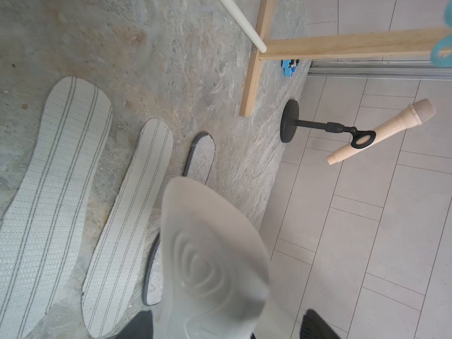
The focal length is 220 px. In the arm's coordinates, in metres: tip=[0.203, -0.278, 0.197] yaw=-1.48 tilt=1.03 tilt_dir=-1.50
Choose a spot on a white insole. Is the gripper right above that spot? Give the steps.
White insole: at (23, 266)
Where the gripper would land: (30, 199)
Offset right in the image ≈ -0.023 m
Offset up in the image ≈ -0.049 m
Image right, in the arm's axes = (cos(yaw), sin(yaw)) = (cos(-1.48), sin(-1.48)) = (0.091, -0.996)
Image up, in the arm's axes = (-sin(yaw), cos(yaw)) = (0.996, 0.091)
Move = offset right × image right + offset up × image up = -0.023 × (0.091, -0.996) + (-0.049) × (0.996, 0.091) = (-0.051, 0.018) m
Goal = tip + move = (0.203, -0.278) + (-0.051, 0.018) = (0.152, -0.260) m
Length of the move = √((-0.051)² + 0.018²) = 0.054 m
Lined up (within 0.02 m)? 0.054 ≥ 0.02, so no
